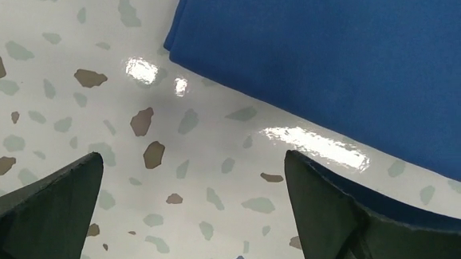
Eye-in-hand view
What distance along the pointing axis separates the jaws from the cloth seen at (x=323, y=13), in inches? roughly 2.3in
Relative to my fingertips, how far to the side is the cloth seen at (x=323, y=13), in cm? 6.5cm right
